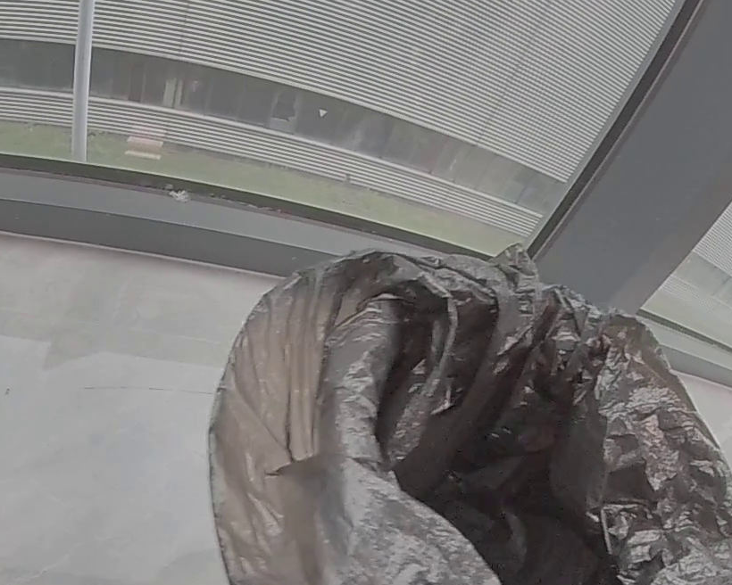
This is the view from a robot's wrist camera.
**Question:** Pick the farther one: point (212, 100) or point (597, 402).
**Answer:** Point (212, 100)

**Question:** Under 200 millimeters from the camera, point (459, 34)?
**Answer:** Nope

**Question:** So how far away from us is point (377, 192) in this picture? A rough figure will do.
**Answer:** 608 millimeters

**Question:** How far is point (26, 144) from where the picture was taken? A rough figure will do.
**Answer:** 440 millimeters

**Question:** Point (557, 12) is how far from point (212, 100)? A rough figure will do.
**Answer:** 407 millimeters

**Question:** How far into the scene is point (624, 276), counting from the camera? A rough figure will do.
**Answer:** 562 millimeters

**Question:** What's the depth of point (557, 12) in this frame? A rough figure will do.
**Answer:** 506 millimeters

